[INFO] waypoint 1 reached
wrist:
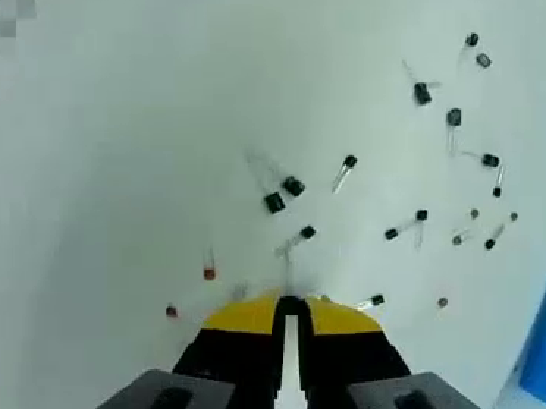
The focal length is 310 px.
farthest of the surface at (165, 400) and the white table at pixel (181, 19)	white table at pixel (181, 19)
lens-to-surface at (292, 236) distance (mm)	133
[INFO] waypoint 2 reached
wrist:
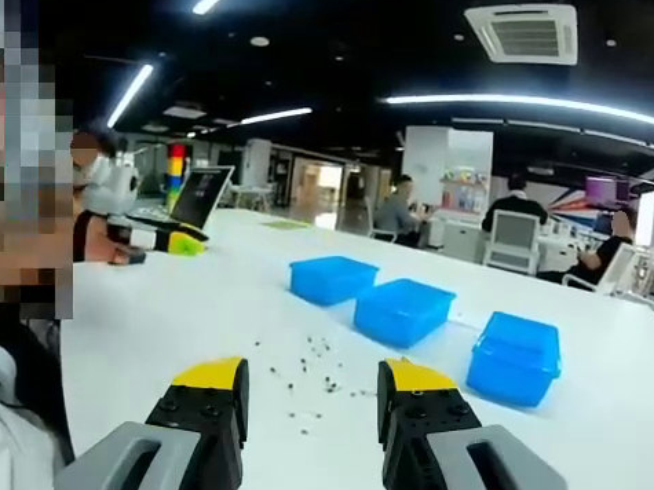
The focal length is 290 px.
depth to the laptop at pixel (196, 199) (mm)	906
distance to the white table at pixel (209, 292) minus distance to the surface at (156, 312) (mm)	119
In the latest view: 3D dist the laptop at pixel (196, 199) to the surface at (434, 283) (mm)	794
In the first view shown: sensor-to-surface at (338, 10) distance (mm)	141
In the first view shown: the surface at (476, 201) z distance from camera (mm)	140
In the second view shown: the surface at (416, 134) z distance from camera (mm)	4544
